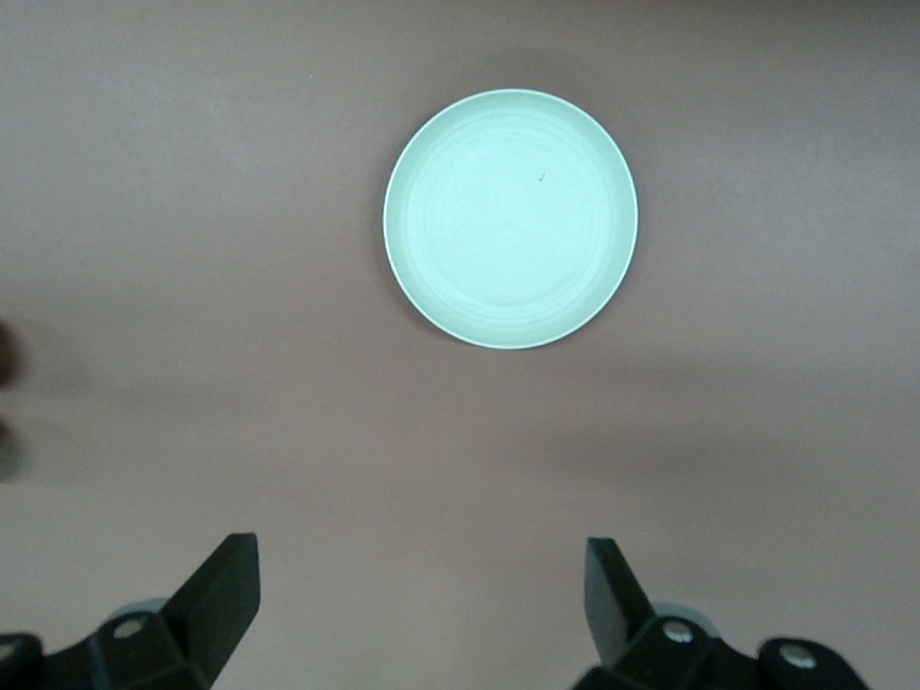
Input: How far off is the mint green plate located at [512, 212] from the fingertips in each gripper direction in cm? Round it. Say it as you would aloud.
Output: Six centimetres right / fourteen centimetres up / thirty-six centimetres forward
